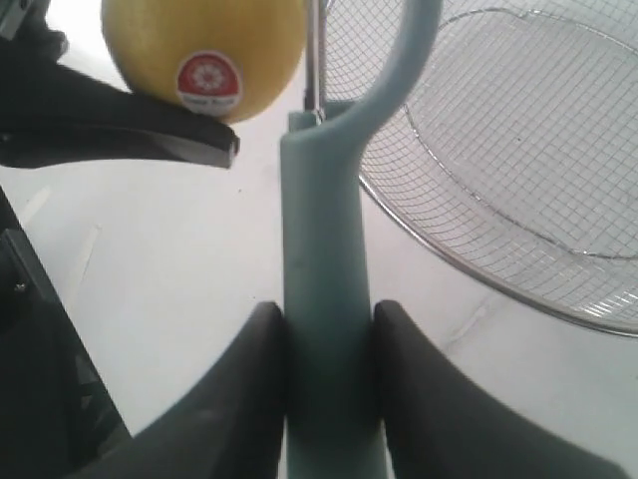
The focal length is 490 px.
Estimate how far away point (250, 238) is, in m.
0.368
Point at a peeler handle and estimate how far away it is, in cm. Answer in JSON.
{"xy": [323, 289], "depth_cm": 10.4}
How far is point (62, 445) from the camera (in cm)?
44.7
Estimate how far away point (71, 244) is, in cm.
45.4
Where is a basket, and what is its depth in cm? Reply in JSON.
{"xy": [518, 231], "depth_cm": 28.9}
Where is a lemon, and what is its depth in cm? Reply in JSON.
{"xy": [203, 55], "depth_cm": 11.2}
